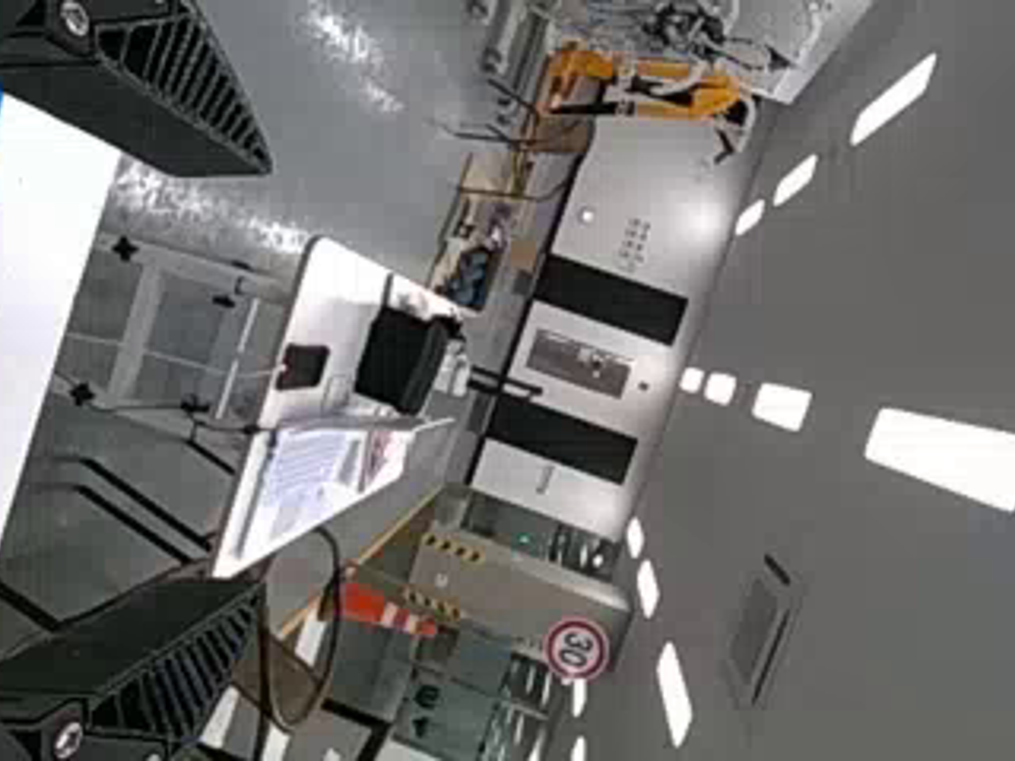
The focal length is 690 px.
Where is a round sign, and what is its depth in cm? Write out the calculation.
Pixel: (575, 642)
Edges: (547, 648), (607, 648)
Span in the image = 607 - 547 = 60 px
Physical span ≈ 45.1 cm
Depth = focal length · physical span / span in the image = 690 · 45.1 / 60 = 518.6 cm
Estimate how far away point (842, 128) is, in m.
5.936
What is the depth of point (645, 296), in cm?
920.3
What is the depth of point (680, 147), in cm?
903.0
